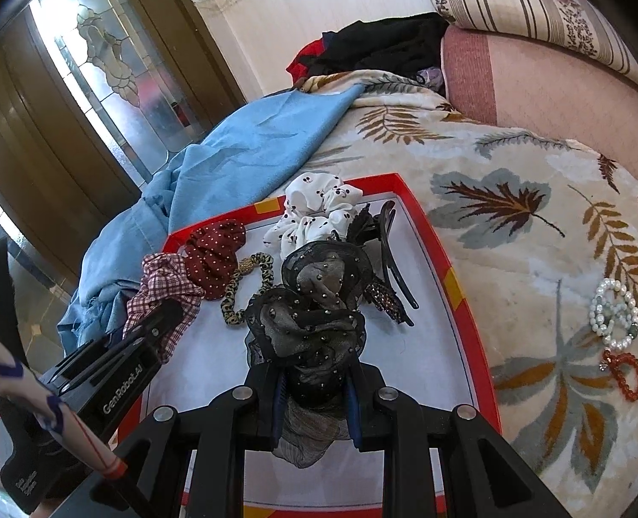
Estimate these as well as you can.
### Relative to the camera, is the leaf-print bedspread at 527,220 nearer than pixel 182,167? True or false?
True.

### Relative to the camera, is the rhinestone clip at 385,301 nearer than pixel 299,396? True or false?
False.

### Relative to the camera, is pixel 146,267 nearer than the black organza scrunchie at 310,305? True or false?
False.

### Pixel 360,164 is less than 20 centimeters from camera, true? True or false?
False.

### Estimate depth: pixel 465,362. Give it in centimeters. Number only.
13.5

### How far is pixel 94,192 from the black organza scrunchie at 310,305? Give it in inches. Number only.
36.8

